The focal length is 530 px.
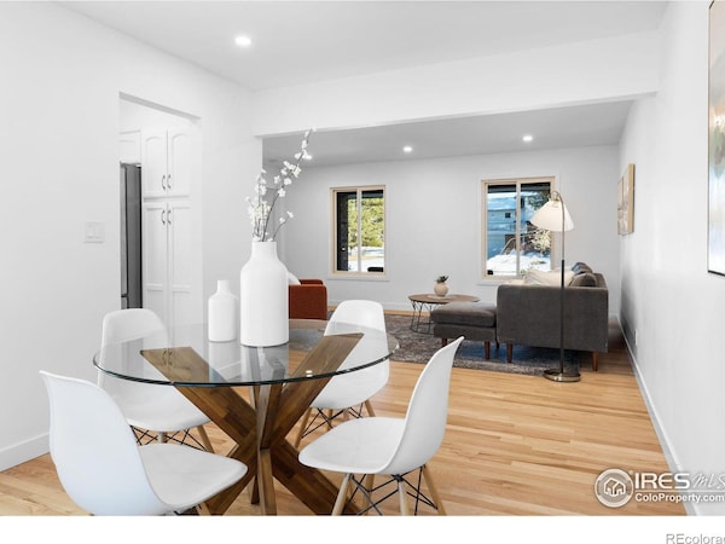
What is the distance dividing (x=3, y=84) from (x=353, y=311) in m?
2.14

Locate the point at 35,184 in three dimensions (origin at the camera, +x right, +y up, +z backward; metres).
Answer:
(-1.75, 0.47, -2.82)

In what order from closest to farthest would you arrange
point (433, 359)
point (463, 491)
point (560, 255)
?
point (433, 359)
point (463, 491)
point (560, 255)

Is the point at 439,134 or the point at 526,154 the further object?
the point at 526,154

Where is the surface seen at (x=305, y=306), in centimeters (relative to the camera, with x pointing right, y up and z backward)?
(-63, -38, -582)

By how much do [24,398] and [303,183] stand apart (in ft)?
22.9

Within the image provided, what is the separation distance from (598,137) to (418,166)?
2.72 meters

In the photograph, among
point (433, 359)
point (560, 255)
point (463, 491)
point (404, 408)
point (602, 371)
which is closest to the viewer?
point (433, 359)

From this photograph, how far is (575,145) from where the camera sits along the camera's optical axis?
7563 mm

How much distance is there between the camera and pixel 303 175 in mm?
9371

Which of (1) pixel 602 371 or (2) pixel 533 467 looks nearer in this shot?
(2) pixel 533 467

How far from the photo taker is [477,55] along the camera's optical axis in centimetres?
379

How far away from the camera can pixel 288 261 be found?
31.4 feet

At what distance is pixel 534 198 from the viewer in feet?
26.4

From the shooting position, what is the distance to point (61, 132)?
2.96 meters

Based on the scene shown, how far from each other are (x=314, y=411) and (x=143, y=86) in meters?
2.52

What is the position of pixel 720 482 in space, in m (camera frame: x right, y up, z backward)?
(1.19, -0.70, -1.77)

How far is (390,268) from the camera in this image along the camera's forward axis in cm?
891

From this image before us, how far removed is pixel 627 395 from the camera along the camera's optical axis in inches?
155

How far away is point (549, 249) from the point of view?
802 cm

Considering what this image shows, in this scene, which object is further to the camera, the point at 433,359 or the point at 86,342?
the point at 86,342

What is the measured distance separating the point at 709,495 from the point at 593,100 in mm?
2594

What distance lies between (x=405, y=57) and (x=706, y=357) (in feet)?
9.18
